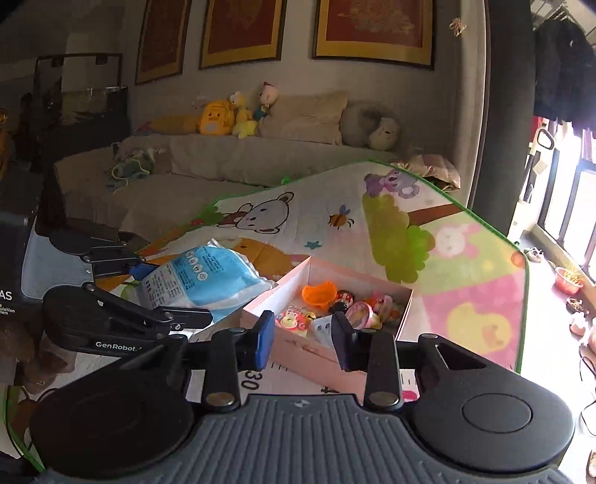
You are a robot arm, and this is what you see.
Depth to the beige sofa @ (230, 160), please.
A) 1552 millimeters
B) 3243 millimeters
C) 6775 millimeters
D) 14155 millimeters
A
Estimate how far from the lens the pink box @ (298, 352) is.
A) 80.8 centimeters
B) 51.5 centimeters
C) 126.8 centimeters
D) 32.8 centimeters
D
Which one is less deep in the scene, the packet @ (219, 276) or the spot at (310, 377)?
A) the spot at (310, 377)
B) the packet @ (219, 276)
B
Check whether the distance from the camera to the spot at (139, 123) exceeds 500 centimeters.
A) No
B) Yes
A
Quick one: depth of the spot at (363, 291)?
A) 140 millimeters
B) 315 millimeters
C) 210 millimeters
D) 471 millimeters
D
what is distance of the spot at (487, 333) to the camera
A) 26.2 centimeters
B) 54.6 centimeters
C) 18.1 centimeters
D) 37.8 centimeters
D
